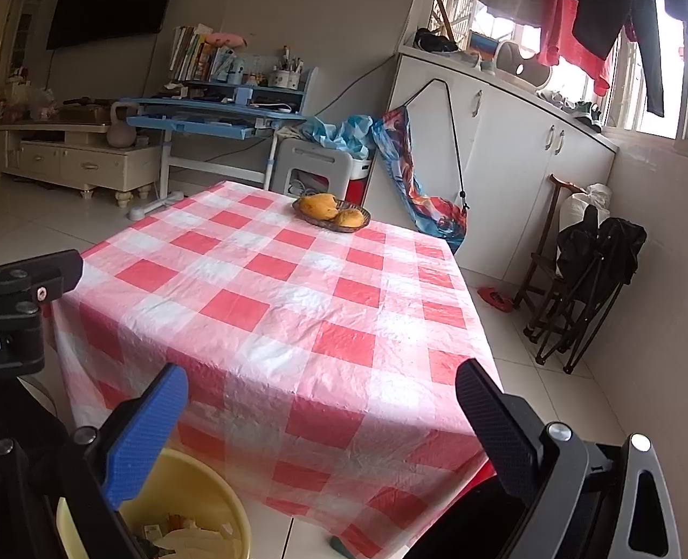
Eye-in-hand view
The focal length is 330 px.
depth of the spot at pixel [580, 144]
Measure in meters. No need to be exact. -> About 1.20 m
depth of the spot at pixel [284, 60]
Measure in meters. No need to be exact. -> About 1.31 m
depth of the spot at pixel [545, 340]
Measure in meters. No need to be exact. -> About 1.15 m
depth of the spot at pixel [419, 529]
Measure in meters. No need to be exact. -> About 0.29 m
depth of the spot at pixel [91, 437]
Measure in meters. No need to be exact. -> About 0.06 m
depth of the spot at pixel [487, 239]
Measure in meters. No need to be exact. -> About 1.47 m
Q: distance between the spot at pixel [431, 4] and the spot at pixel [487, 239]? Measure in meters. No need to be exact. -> About 1.34 m
